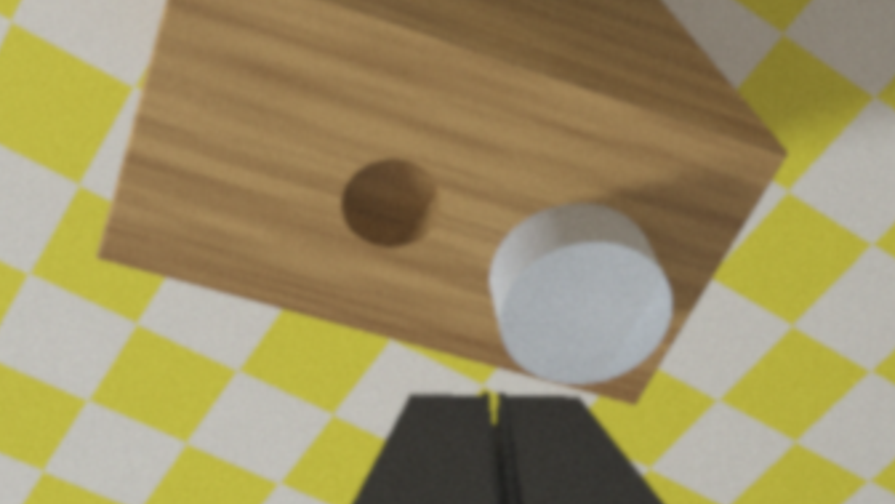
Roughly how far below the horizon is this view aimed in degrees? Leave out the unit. 58
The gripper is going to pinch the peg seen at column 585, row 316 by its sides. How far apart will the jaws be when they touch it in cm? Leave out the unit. 2
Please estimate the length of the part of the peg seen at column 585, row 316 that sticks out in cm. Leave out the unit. 1
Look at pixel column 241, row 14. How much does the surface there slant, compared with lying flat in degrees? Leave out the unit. 0
